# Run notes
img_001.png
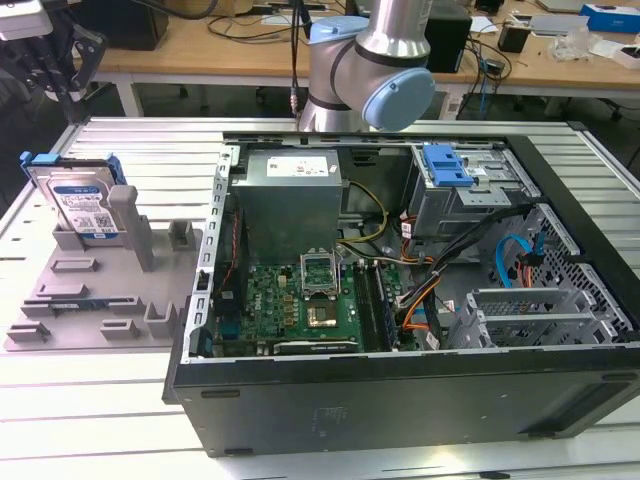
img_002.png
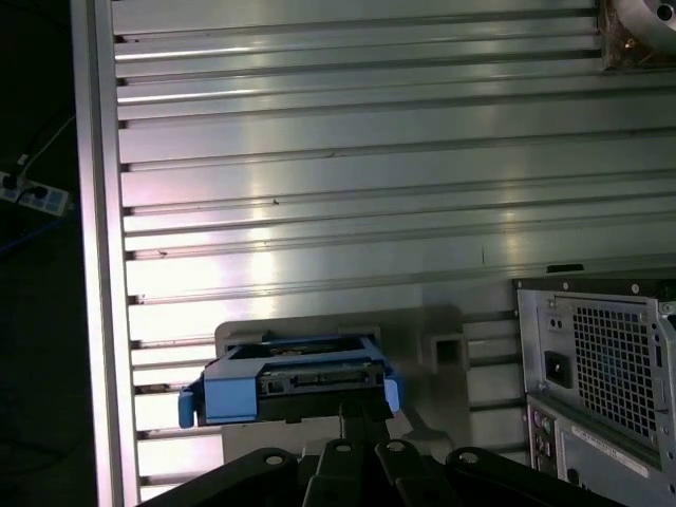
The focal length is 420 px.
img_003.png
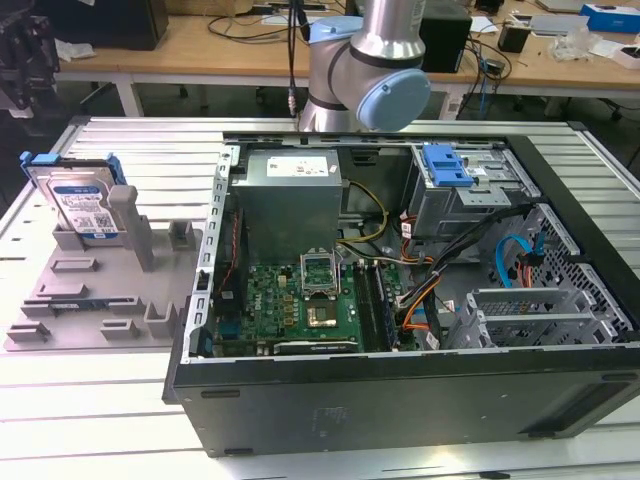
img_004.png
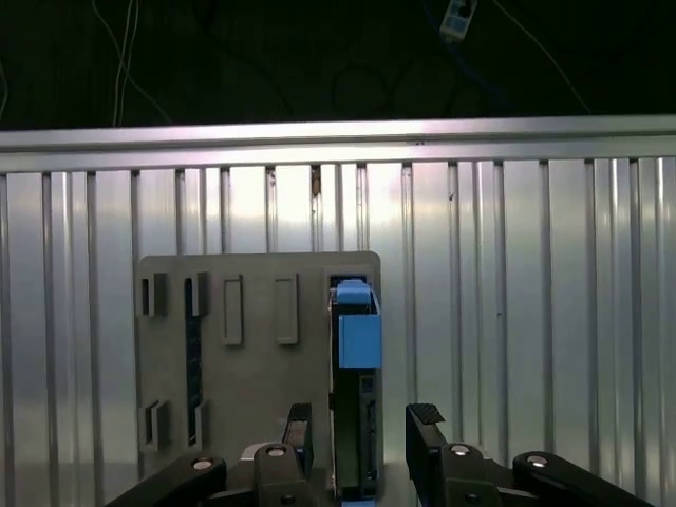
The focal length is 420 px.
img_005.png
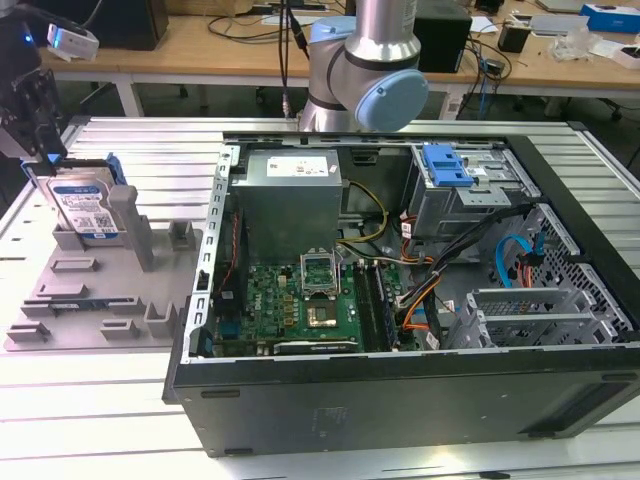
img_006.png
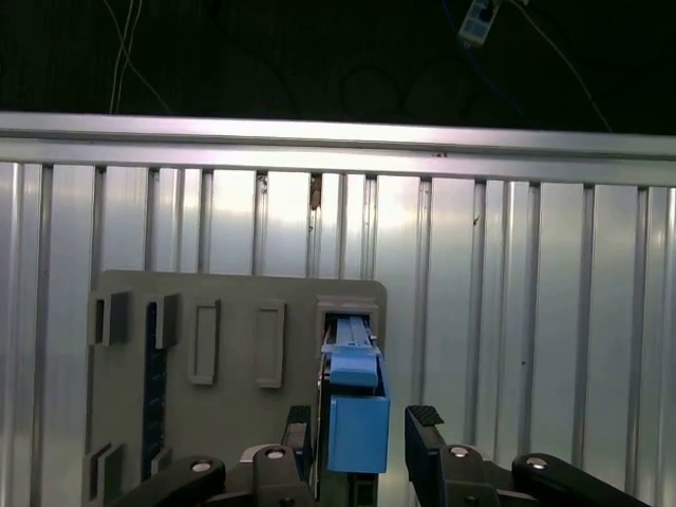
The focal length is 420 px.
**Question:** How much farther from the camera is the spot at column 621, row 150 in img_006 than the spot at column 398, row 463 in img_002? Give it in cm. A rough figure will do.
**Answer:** 19 cm

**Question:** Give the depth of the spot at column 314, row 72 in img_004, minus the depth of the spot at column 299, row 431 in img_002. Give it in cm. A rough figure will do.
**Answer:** 84 cm

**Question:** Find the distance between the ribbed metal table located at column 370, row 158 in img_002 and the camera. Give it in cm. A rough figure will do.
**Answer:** 38 cm

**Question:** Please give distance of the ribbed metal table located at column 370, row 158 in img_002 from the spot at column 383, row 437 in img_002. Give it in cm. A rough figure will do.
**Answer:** 29 cm

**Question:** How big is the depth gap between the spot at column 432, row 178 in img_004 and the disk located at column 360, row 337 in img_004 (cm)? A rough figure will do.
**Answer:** 16 cm

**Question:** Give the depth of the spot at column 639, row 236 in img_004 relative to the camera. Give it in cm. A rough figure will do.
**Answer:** 36 cm

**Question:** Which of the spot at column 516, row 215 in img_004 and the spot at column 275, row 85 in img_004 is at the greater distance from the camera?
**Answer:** the spot at column 275, row 85 in img_004

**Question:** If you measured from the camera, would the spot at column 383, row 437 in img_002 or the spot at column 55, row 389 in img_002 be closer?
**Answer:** the spot at column 383, row 437 in img_002

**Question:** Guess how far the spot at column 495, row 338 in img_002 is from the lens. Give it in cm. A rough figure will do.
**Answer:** 38 cm

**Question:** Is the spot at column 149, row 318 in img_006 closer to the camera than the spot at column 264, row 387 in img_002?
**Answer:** nope

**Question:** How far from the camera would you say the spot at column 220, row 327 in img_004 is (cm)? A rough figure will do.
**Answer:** 35 cm

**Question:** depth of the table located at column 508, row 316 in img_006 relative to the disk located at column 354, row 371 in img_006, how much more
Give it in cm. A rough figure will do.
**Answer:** 15 cm

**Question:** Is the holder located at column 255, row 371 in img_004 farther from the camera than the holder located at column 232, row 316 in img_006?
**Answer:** yep

